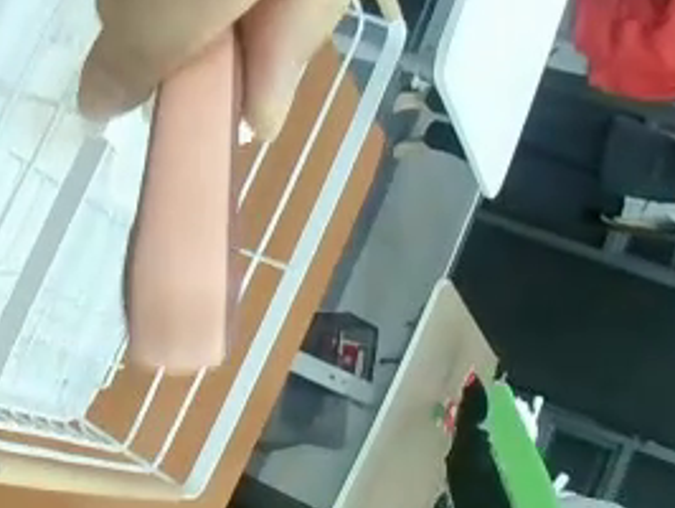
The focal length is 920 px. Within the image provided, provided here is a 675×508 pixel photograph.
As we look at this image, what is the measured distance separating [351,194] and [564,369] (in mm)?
4101

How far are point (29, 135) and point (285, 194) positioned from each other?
0.421 metres

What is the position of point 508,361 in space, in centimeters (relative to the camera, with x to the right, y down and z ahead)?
(96.8, 61.0, 510.3)

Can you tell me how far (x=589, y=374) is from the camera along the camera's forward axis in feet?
16.163

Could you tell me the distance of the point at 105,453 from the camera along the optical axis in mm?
804

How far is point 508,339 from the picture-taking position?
513.1cm

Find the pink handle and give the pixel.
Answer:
(181,222)

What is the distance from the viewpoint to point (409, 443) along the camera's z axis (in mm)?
2252

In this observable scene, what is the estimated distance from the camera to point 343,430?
269.9 cm

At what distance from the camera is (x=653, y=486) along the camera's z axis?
465.3 centimetres

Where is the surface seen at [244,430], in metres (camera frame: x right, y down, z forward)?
(-0.108, 0.215, 1.102)

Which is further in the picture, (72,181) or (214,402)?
(214,402)

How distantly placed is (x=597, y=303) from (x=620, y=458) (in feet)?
2.827

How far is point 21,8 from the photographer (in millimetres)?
528

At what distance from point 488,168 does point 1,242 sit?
1089 mm

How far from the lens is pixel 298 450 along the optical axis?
2.719m
